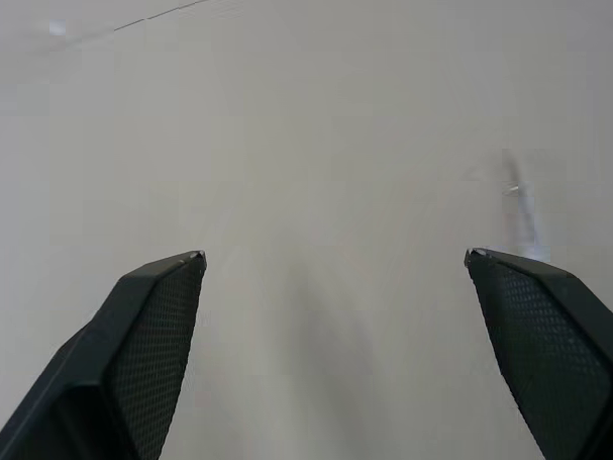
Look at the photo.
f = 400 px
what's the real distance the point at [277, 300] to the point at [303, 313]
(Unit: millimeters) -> 13
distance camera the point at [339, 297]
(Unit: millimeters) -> 171
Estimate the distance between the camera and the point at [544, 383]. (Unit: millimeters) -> 70
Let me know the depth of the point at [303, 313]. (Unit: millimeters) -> 170
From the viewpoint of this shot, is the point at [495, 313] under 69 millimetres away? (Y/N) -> N.
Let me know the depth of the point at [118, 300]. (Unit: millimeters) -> 67
